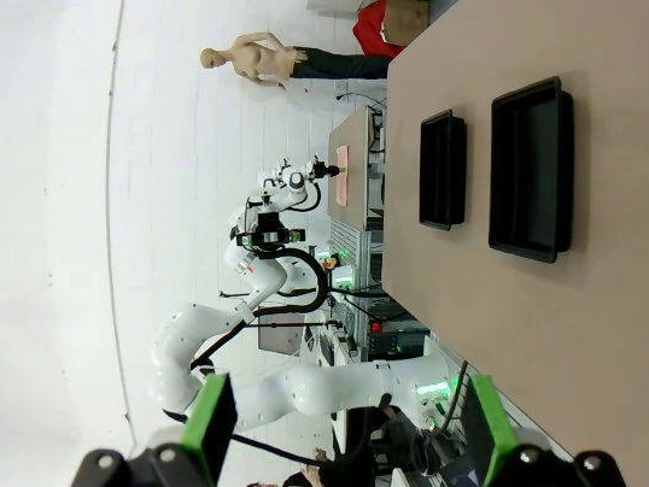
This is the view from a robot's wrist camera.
Please report the distance between the lens and the spot at (440,461). A rough figure will do. Tell me briefly. I'd say 97 centimeters.
How much distance lies between the spot at (103,35) and the spot at (208,259), point to point? A rough figure will do. Tell me briefly. Looks like 211 centimeters.
How much larger is the depth of the spot at (103,35) than that of the spot at (341,209)? A rough figure will do. Tell me briefly. It's 49 centimeters farther away.
I'd like the distance from the camera to the spot at (333,345). A rough figure will do. Tell me briefly. The spot at (333,345) sits about 245 centimeters away.
Depth to the spot at (208,259), please. A rough figure will do. Tell me briefly. Depth: 336 centimeters.
